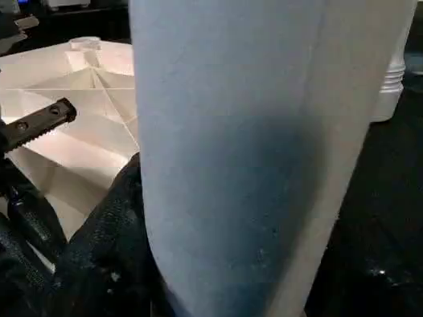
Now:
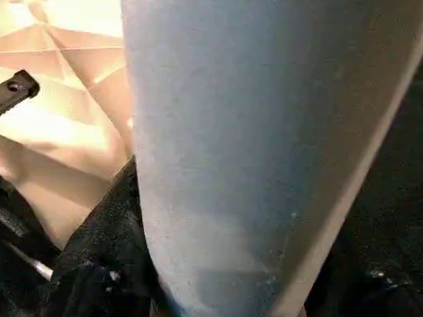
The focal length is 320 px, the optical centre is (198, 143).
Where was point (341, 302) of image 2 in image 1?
on the gripper
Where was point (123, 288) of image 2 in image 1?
on the gripper
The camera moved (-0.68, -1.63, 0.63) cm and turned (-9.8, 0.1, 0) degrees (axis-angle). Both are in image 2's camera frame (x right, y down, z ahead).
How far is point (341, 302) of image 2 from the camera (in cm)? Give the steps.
Match in image 1: it moves with the camera, so can't triangulate
Depth ~ 7.0 cm
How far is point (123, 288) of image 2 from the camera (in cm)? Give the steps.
Match in image 1: it moves with the camera, so can't triangulate
Depth ~ 6.2 cm
